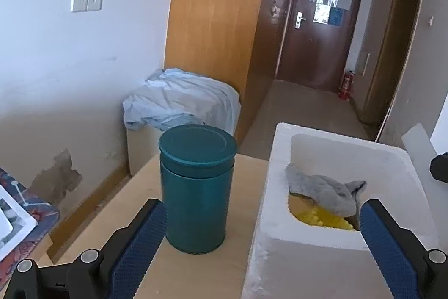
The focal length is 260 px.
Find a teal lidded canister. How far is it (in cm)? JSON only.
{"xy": [196, 186], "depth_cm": 24.8}
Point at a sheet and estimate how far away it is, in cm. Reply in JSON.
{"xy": [435, 186], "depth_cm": 16.3}
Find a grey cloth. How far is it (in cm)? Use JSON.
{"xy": [325, 188], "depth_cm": 20.6}
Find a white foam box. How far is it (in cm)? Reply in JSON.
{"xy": [316, 262], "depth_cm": 15.7}
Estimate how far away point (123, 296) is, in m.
0.064
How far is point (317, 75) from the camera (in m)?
3.903
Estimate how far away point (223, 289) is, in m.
0.255
